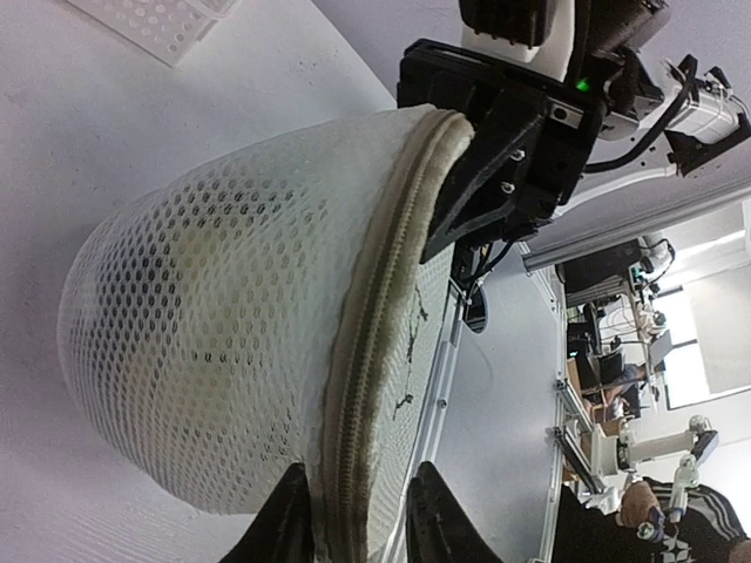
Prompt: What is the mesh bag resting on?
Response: a white tabletop

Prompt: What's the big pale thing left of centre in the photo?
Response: It's a white mesh bag with a zip along its edge.

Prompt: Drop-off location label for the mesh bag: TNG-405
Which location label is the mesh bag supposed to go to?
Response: TNG-405

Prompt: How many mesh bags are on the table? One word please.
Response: One

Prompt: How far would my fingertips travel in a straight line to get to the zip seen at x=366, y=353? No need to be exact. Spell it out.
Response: four centimetres

